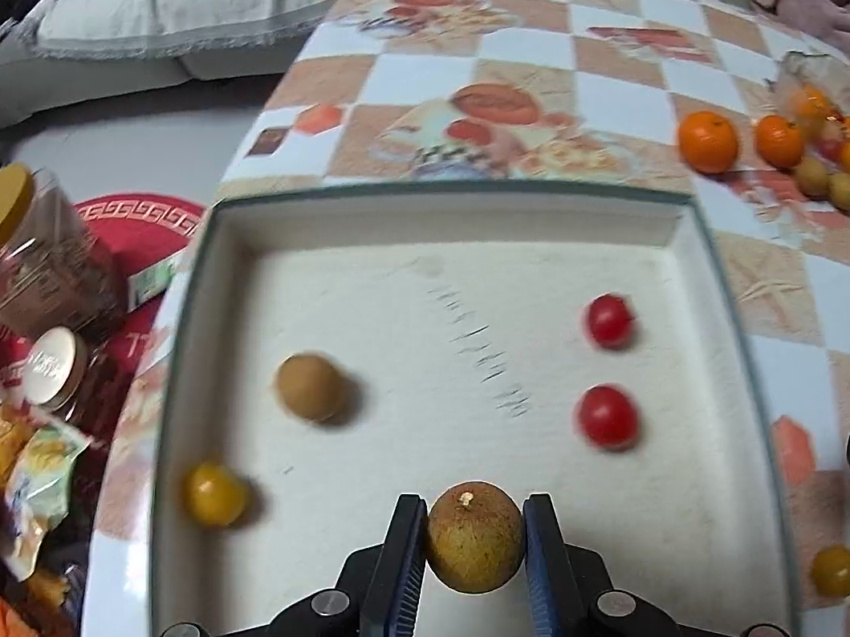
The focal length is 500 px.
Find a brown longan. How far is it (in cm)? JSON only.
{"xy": [475, 549], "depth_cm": 10.5}
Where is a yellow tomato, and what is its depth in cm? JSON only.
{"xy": [216, 494], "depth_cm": 14.7}
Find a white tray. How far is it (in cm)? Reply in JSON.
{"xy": [439, 208], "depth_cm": 19.7}
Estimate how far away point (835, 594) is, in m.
0.151
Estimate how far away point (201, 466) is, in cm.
15.2
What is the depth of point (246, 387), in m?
0.182
